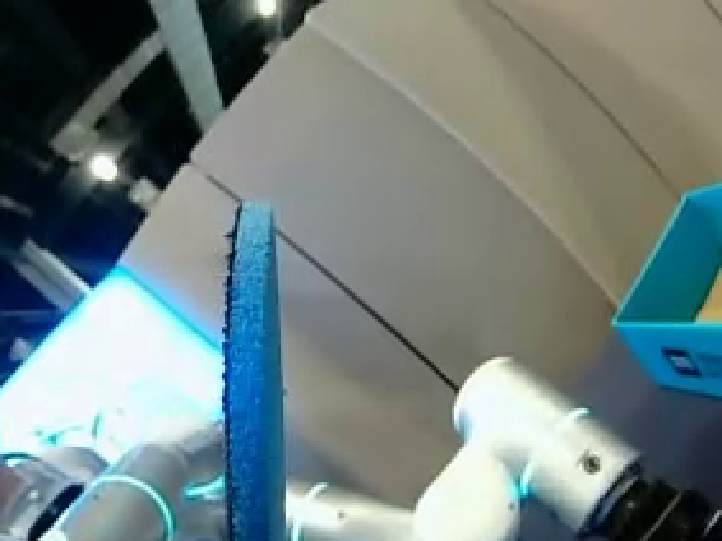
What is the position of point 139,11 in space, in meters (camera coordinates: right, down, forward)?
(-2.208, -2.931, 5.020)

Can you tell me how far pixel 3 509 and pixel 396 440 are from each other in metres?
1.556

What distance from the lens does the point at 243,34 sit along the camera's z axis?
573.7 centimetres

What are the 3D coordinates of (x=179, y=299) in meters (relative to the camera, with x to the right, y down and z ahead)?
(-0.688, 0.101, 1.974)

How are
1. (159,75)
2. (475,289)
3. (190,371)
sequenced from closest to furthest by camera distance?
(190,371) < (475,289) < (159,75)

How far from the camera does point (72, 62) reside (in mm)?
4711

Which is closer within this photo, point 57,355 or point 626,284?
point 57,355

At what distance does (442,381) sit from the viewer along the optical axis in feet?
6.529

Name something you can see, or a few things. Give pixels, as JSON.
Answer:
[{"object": "insole", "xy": [256, 417]}]

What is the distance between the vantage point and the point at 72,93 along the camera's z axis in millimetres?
4943

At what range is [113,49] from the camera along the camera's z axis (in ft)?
16.439

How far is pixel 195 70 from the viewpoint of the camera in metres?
5.583

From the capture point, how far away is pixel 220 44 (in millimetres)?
5745

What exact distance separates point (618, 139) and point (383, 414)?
5.180ft

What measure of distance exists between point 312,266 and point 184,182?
1.870 ft

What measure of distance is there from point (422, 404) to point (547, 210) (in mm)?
874

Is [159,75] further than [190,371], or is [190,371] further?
[159,75]

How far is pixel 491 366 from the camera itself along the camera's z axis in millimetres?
523
